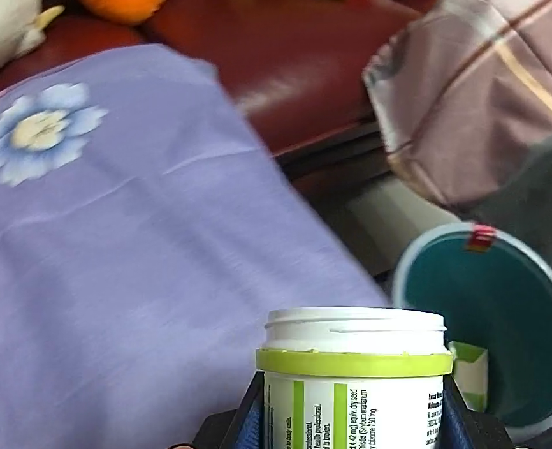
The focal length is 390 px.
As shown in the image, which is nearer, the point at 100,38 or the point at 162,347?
the point at 162,347

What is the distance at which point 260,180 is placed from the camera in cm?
30.7

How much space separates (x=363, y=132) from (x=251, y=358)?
52.9 cm

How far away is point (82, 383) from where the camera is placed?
0.635 ft

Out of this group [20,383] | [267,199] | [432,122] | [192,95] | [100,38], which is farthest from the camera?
[100,38]

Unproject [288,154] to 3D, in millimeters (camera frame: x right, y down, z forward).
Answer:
(16, -104, 580)

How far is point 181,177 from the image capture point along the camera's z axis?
29.4cm

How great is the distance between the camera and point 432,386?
0.275 ft

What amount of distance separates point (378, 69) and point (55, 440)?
0.618 m

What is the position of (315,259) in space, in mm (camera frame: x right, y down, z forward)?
(27, 24, 265)

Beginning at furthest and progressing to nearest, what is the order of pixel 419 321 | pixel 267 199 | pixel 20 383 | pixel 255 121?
1. pixel 255 121
2. pixel 267 199
3. pixel 20 383
4. pixel 419 321

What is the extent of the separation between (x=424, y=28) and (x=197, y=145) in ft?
1.222

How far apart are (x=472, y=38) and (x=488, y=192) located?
199 millimetres

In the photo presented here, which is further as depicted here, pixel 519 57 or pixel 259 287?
pixel 519 57

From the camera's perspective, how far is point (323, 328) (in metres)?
0.089

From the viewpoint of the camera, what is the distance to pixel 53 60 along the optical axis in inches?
20.13

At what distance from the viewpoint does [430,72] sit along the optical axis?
1.512 ft

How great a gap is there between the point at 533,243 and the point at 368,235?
537 mm

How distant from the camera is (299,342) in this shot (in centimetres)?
9.0

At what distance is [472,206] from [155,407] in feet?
1.398

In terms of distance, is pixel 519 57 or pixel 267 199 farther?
pixel 519 57

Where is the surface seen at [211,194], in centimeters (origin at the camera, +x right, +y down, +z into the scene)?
(-4.8, -2.3, 28.8)

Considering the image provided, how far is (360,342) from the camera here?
8.5 centimetres
